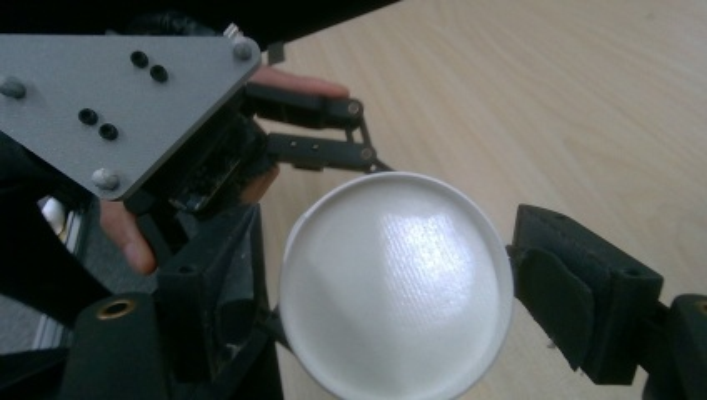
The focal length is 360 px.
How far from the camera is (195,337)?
0.067 meters

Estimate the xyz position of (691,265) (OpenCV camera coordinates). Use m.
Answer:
(0.191, 0.037, 0.203)

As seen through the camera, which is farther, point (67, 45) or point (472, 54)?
point (472, 54)

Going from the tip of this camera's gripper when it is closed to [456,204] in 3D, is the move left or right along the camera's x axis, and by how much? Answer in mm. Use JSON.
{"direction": "right", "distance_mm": 18}

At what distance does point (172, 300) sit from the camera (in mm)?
66

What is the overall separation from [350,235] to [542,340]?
16.1cm

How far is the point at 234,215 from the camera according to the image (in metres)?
0.091

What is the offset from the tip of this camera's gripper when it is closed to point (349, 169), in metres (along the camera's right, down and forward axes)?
(-0.011, -0.021, 0.057)

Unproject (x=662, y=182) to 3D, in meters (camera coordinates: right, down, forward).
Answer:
(0.204, -0.011, 0.236)

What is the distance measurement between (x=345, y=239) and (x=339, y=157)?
78 millimetres

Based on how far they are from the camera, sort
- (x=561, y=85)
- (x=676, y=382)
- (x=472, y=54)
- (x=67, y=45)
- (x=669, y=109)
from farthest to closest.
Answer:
(x=472, y=54) > (x=561, y=85) > (x=669, y=109) > (x=67, y=45) > (x=676, y=382)

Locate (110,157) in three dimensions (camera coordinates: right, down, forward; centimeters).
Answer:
(-7.9, -1.4, 11.7)

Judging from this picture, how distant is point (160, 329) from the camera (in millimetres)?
66

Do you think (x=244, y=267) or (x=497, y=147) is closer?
(x=244, y=267)

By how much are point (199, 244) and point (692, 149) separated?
31.8cm

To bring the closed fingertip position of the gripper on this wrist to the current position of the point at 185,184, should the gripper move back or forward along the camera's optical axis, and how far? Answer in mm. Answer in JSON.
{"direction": "forward", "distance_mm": 41}

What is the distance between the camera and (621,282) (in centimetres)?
6.6

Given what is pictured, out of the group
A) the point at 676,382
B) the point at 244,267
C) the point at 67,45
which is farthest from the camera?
the point at 67,45

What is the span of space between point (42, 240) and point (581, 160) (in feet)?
1.509

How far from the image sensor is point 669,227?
0.716ft

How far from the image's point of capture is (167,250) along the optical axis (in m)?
0.155

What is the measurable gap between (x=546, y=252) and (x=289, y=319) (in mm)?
64

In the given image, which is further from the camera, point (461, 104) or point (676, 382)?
point (461, 104)

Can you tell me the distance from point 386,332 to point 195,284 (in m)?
0.047

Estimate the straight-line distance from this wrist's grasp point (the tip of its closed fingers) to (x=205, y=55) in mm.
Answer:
79

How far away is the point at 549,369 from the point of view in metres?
0.188

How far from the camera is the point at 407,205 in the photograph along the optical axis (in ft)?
0.310
